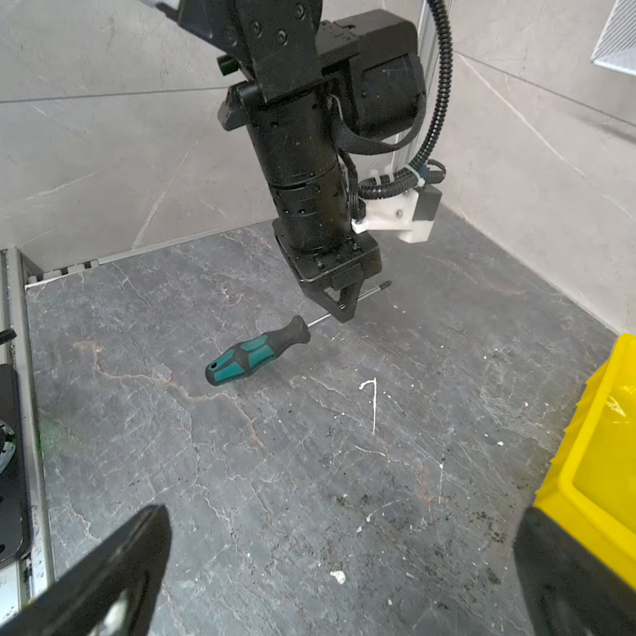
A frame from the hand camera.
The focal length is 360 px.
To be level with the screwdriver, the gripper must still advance 23.8 cm.
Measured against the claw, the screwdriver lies left.
